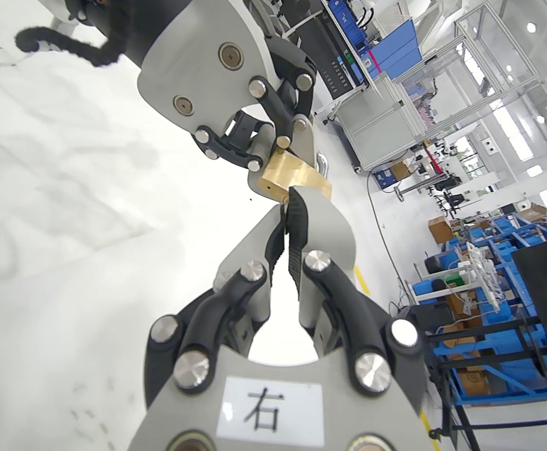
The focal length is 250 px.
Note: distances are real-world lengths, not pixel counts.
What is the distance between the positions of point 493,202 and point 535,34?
3.25m

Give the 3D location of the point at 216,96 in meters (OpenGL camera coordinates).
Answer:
(-0.029, 0.067, -0.122)

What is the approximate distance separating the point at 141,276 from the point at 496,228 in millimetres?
4962

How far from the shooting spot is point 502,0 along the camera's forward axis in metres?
3.90

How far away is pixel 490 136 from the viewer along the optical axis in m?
4.65

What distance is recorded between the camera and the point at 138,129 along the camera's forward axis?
0.958 ft

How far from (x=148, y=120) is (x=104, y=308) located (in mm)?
227

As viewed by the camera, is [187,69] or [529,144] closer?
[187,69]

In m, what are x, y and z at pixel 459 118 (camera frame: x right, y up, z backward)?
(1.984, 1.123, -2.428)

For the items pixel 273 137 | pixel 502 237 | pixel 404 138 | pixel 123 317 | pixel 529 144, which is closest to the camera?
pixel 273 137

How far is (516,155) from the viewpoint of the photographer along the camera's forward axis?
180.45 inches

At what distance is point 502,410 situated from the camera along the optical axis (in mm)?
1984

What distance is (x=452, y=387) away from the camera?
2.15 metres

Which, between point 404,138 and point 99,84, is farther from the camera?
point 404,138

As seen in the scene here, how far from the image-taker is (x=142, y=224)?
260 millimetres

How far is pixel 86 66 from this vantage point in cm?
26.9

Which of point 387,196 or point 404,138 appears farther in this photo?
point 387,196

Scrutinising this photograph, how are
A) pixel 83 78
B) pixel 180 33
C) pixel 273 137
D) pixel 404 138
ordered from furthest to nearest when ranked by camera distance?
pixel 404 138
pixel 83 78
pixel 273 137
pixel 180 33

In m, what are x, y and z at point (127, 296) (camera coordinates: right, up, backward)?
(-0.131, -0.065, -0.229)

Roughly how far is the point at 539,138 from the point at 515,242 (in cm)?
319.0

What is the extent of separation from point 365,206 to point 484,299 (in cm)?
137.4

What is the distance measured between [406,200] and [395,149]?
6.262 ft

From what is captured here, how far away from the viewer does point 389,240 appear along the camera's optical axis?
2.99 metres
